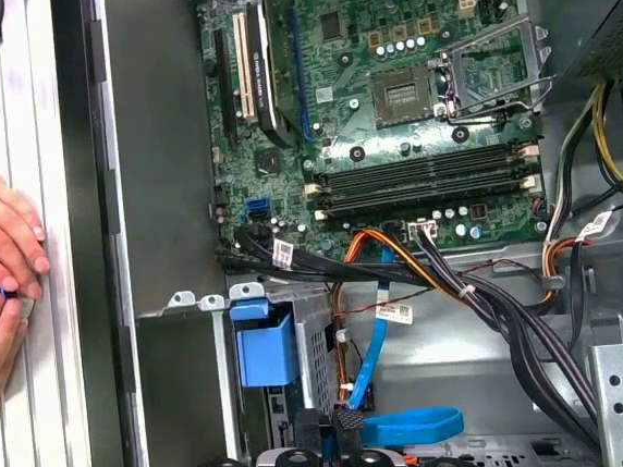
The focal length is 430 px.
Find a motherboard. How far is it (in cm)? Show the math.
Pixel: (378, 111)
Edges: (209, 129), (538, 119)
Apparent size = sqrt((538 - 209)^2 + (129 - 119)^2) = 329 px
Real size ≈ 25.2 cm
Distance = focal length * real size / apparent size = 430 * 25.2 / 329 = 32.9 cm
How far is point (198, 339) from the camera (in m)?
0.312
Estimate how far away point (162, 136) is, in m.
0.285
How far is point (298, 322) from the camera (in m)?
0.211
